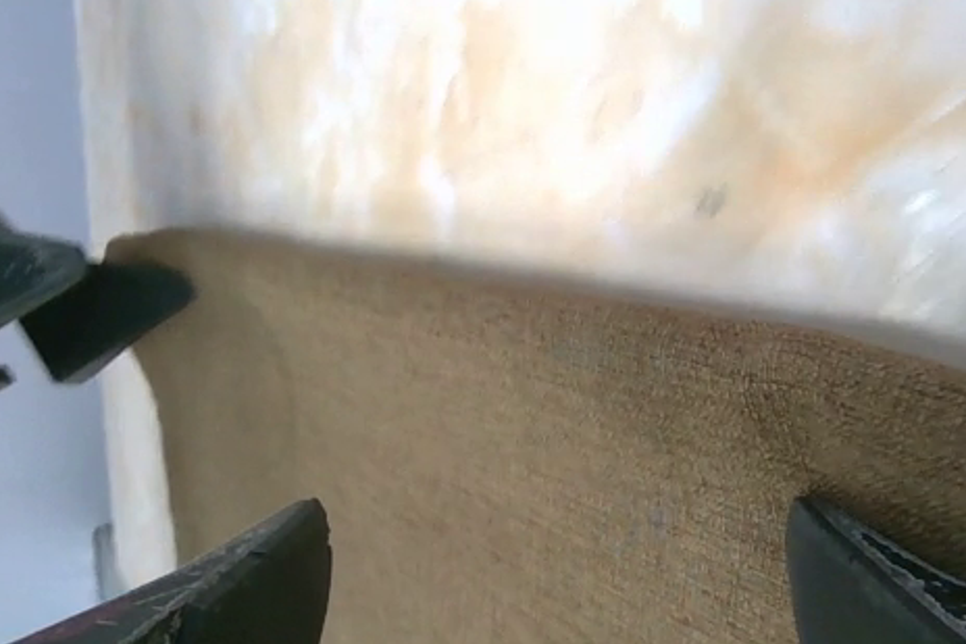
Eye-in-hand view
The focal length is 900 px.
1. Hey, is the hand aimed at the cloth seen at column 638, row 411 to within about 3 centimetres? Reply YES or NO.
YES
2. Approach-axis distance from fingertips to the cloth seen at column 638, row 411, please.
Approximately 3.1 centimetres
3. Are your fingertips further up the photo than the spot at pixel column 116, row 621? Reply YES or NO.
YES
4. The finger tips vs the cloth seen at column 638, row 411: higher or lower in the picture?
Lower
